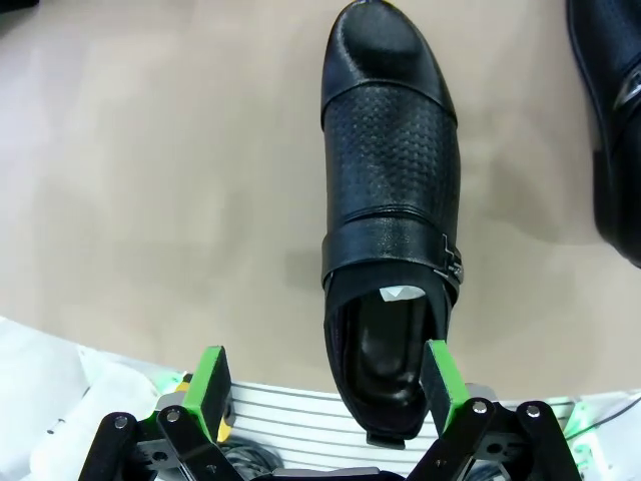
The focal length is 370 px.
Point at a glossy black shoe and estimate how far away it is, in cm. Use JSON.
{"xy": [393, 270], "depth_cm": 16.9}
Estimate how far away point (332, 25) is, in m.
0.221
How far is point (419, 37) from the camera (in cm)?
18.6
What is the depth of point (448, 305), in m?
0.187
